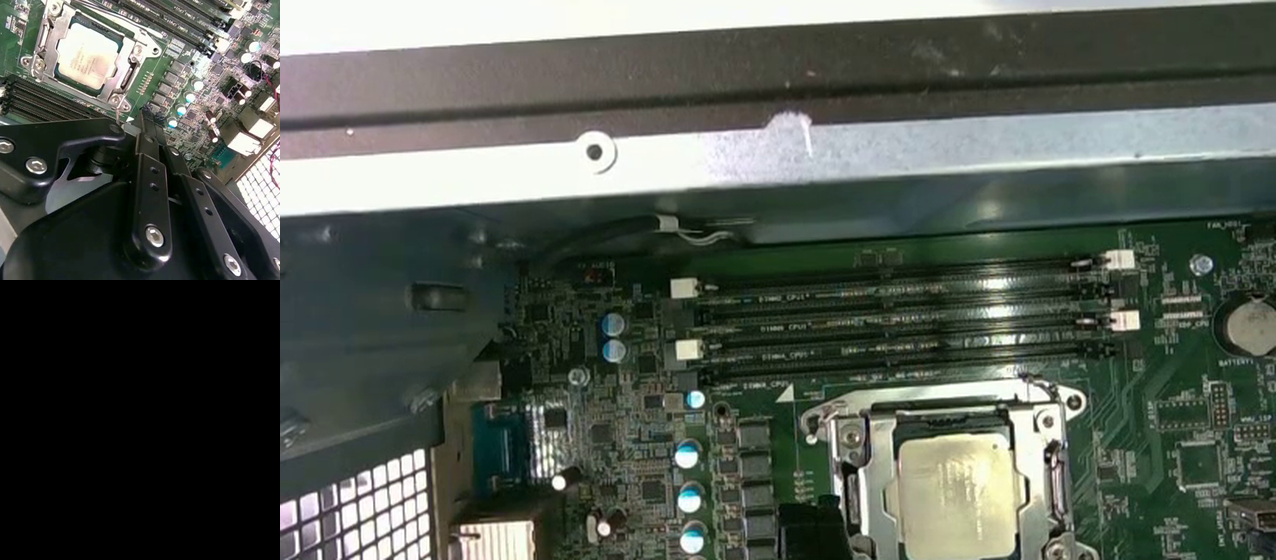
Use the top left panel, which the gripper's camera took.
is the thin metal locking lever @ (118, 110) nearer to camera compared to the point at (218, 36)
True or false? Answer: false
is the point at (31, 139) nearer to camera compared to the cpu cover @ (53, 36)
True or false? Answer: true
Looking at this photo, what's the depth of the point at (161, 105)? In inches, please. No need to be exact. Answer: 8 in
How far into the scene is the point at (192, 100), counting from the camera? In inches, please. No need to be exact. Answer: 8 in
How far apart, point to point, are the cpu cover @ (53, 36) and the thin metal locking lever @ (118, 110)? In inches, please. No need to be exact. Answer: 3 in
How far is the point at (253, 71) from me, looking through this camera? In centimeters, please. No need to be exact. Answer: 19 cm
